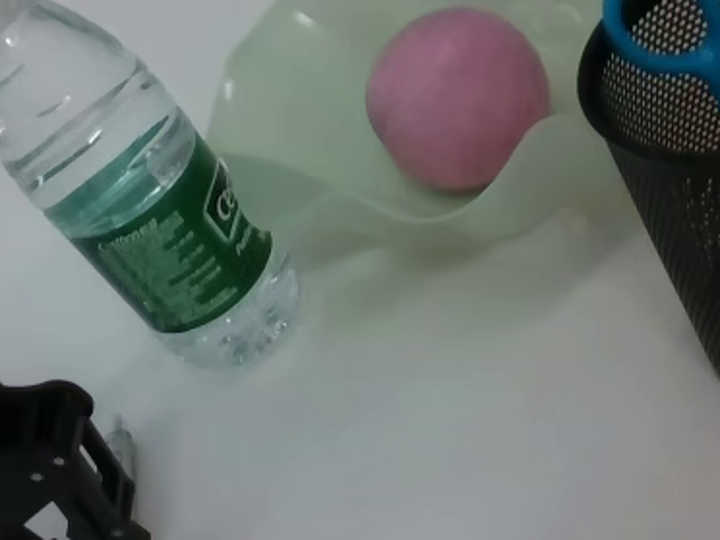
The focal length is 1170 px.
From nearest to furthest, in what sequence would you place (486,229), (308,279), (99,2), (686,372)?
(686,372)
(486,229)
(308,279)
(99,2)

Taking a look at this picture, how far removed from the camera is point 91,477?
35.3cm

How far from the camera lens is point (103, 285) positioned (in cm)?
52.4

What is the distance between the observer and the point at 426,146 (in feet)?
1.359

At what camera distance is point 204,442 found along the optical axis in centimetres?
42.2

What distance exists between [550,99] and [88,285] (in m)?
0.228

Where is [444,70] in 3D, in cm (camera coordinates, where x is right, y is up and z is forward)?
(2.9, 6.9, 40.6)

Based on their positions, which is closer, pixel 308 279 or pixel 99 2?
pixel 308 279

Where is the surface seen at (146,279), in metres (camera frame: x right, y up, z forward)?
(-0.074, -0.003, 0.402)

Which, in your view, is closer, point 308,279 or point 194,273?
point 194,273

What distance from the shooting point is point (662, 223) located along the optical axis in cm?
28.2

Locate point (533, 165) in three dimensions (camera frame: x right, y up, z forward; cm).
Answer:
(5.2, 3.2, 35.9)

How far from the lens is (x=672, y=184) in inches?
10.37

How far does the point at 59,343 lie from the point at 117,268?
126 millimetres

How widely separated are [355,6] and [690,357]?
0.748 ft

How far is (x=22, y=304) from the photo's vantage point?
1.794 ft

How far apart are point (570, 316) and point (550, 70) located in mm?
124

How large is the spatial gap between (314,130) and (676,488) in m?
0.220

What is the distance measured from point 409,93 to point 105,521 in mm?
177

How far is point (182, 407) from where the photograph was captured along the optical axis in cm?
44.0

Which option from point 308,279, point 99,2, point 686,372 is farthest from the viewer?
point 99,2

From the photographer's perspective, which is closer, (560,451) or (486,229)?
(560,451)

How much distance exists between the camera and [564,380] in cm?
36.3
